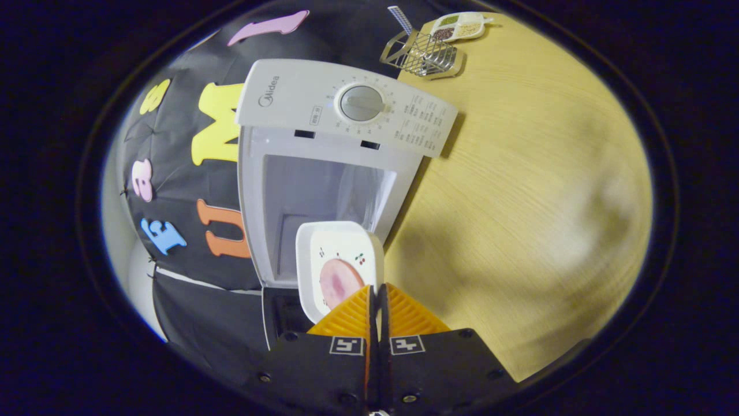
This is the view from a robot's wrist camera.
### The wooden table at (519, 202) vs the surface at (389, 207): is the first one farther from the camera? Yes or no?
no

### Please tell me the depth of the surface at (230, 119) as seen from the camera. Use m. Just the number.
0.363

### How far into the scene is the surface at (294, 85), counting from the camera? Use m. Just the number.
0.120

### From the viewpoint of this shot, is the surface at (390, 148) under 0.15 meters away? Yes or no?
no

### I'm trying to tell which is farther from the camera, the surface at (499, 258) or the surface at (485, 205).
surface at (485, 205)

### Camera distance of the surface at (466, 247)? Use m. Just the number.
0.180

